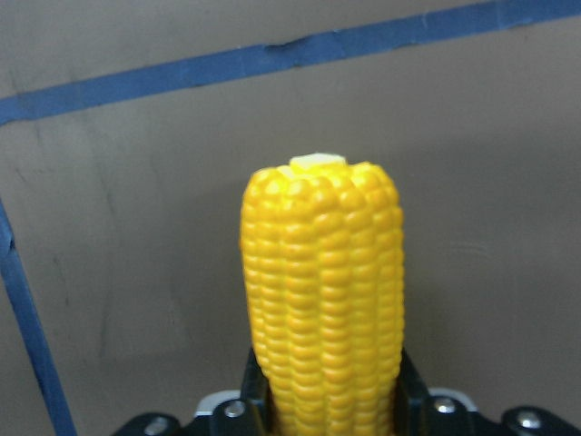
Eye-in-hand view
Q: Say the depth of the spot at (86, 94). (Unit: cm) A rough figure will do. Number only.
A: 16
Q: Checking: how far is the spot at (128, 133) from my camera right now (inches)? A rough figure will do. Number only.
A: 6
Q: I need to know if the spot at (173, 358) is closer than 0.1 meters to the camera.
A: no
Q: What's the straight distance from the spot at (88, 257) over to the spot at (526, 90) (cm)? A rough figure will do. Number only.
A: 18
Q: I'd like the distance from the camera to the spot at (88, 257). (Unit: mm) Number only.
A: 171
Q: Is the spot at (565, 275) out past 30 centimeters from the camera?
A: no
